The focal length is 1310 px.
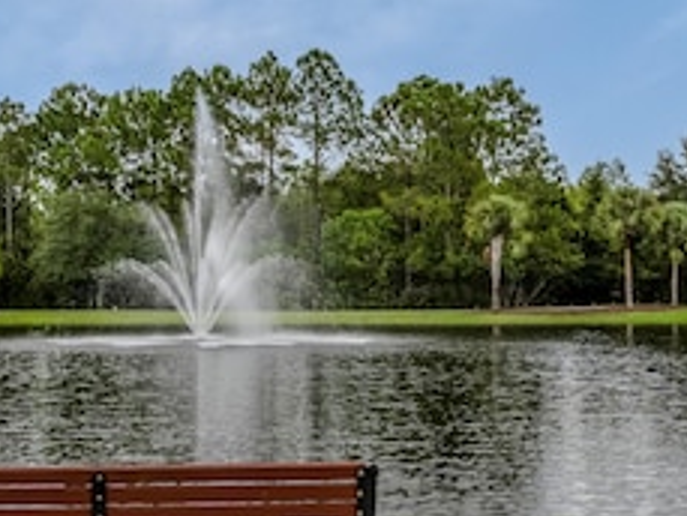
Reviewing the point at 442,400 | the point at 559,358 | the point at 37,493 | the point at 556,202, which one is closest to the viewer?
the point at 37,493

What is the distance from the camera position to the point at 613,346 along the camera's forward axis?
4353cm

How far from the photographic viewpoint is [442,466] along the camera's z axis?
16697 millimetres

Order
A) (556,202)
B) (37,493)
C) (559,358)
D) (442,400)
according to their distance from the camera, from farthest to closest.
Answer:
(556,202), (559,358), (442,400), (37,493)

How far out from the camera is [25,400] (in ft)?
80.6

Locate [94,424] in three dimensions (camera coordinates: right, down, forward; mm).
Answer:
(-3975, 2661, 20593)

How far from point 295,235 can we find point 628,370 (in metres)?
46.2

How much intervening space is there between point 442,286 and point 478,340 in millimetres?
29570

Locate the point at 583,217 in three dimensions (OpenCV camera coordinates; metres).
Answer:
(13.39, -2.18, 77.08)

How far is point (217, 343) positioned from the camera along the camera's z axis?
151 ft

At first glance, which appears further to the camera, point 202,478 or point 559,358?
point 559,358

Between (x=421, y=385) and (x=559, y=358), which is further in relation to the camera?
(x=559, y=358)

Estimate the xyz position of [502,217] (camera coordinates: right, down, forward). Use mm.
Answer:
(8377, -2085, 72514)

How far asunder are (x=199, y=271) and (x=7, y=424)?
46.5 metres

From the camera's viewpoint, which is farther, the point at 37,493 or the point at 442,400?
the point at 442,400

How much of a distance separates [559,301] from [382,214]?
38.2ft

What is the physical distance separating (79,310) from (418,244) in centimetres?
2009

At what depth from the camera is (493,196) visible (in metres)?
73.4

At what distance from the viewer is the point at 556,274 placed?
252 feet

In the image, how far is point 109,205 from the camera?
2927 inches

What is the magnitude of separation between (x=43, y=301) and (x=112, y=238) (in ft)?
25.2

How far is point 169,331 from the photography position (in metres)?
56.0

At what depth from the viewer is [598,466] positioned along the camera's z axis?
16866 mm
